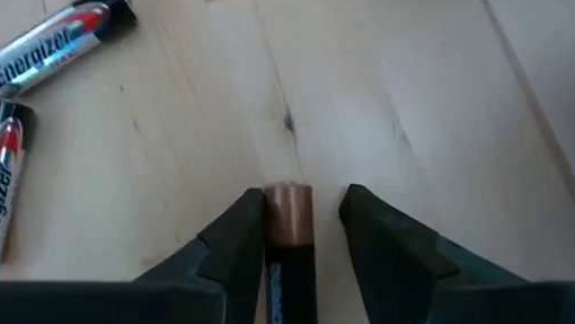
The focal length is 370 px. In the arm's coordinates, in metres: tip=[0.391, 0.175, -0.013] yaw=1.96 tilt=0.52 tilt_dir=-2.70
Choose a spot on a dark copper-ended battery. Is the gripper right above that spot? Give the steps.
Dark copper-ended battery: pixel (288, 236)
Spot straight below the gripper: (304, 209)
Error right in the image ≈ -0.006 m
Error up in the image ≈ -0.006 m
Image right, in the arm's axes = (cos(yaw), sin(yaw)) = (cos(1.96), sin(1.96)) = (-0.379, 0.925)
Image up, in the arm's axes = (-sin(yaw), cos(yaw)) = (-0.925, -0.379)
Move = error right · image right + error up · image up = -0.006 · (-0.379, 0.925) + (-0.006) · (-0.925, -0.379) = (0.008, -0.003) m
Goal = tip + move = (0.391, 0.175) + (0.008, -0.003) = (0.399, 0.172) m
Distance to move = √(0.008² + (-0.003)²) = 0.009 m
Lined up (within 0.02 m)? 0.009 < 0.02, so yes
